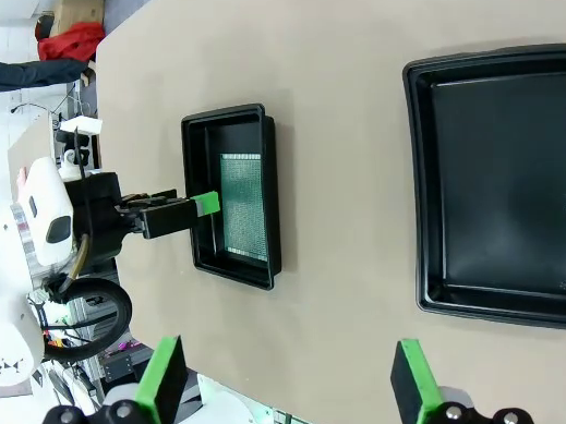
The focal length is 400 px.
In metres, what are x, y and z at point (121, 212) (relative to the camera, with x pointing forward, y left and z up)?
(0.373, 0.163, 0.002)

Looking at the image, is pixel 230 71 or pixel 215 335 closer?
pixel 230 71

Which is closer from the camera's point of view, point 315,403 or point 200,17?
point 315,403

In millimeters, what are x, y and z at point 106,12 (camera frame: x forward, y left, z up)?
(2389, 1275, 1472)

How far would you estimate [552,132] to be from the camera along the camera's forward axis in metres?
0.23

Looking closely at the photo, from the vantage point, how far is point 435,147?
28.6 centimetres

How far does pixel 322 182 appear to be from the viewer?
37.2cm

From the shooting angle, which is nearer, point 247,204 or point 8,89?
point 247,204

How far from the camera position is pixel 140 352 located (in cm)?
174.4

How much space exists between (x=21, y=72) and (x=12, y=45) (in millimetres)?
631

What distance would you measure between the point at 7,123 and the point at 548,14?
3.37 metres

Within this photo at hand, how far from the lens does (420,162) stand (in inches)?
10.83

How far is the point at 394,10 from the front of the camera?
0.962 feet

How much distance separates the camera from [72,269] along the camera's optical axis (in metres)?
0.32

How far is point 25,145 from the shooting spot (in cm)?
166.3

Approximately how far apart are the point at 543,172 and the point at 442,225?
3.62 inches

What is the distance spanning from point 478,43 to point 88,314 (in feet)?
5.67
